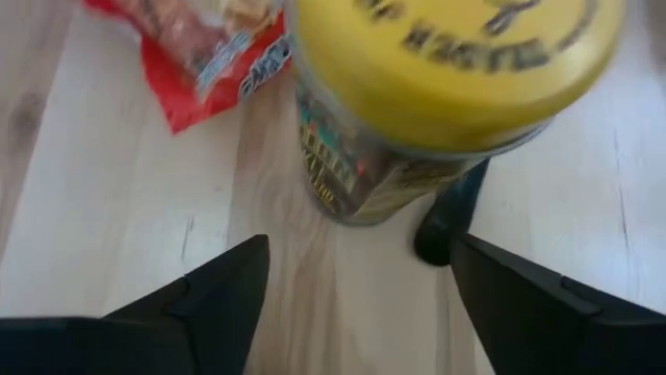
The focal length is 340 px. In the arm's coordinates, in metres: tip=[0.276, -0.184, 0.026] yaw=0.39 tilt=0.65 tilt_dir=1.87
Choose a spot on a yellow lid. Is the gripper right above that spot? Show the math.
Yellow lid: at (416, 104)
Going straight down, the gripper lands at: (353, 260)
Gap right in the picture ≈ -0.004 m
Gap up in the picture ≈ 0.009 m
Picture right, in the arm's axes = (cos(yaw), sin(yaw)) = (cos(0.39), sin(0.39)) = (0.925, 0.380)
Picture up, in the arm's axes = (-sin(yaw), cos(yaw)) = (-0.380, 0.925)
Move = gap right · picture right + gap up · picture up = -0.004 · (0.925, 0.380) + 0.009 · (-0.380, 0.925) = (-0.007, 0.007) m
New position = tip + move = (0.276, -0.184) + (-0.007, 0.007) = (0.269, -0.177) m
Length of the move = √((-0.007)² + 0.007²) = 0.010 m
Lined up (within 0.02 m)? 0.010 < 0.02, so yes
